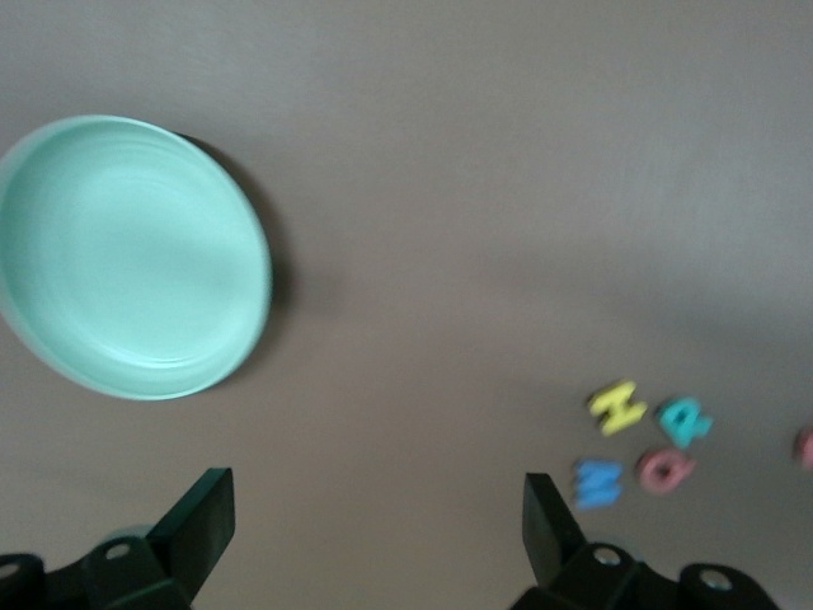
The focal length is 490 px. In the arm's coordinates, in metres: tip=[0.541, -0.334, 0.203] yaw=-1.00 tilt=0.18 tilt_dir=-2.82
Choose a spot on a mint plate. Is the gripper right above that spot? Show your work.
Mint plate: at (126, 254)
Spot straight below the gripper: (408, 321)
Error right in the picture ≈ -0.205 m
Error up in the picture ≈ 0.054 m
Picture right, in the arm's axes = (cos(yaw), sin(yaw)) = (cos(-1.00), sin(-1.00)) = (0.540, -0.841)
Picture up, in the arm's axes = (-sin(yaw), cos(yaw)) = (0.841, 0.540)
Move = error right × picture right + error up × picture up = -0.205 × (0.540, -0.841) + 0.054 × (0.841, 0.540) = (-0.065, 0.202) m
Target = tip + move = (0.541, -0.334) + (-0.065, 0.202) = (0.476, -0.132) m
Distance to move = √((-0.065)² + 0.202²) = 0.212 m
Lined up (within 0.02 m)? 0.212 ≥ 0.02, so no
